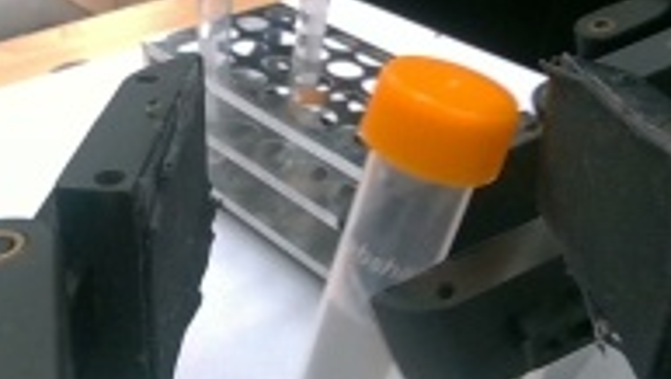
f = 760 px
(1) At what distance from the camera does pixel <554, 196> appear?
Solution: Roughly 11.5 centimetres
(2) At what distance from the camera does pixel <488, 116> appear?
Solution: Roughly 10.3 centimetres
(3) At what distance from the camera does pixel <571, 272> appear?
Solution: Roughly 11.2 centimetres
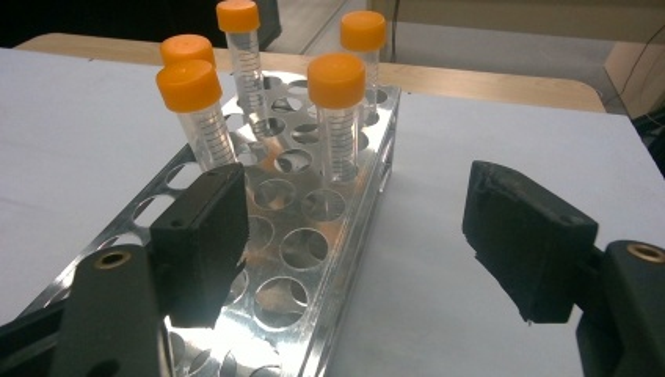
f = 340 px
(4) At what distance from the camera does pixel <629, 54> appear?
Solution: Roughly 155.3 centimetres
(5) At what distance from the camera does pixel <358, 310> appear?
Solution: Roughly 19.4 centimetres
(6) At what distance from the camera does pixel <640, 197> appear?
Solution: Roughly 24.7 centimetres
